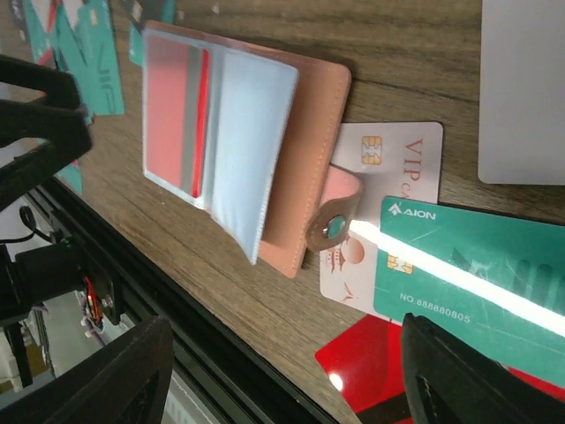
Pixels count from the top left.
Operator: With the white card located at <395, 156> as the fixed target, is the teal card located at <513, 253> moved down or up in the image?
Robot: Up
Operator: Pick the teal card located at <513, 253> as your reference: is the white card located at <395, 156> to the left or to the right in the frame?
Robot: Left
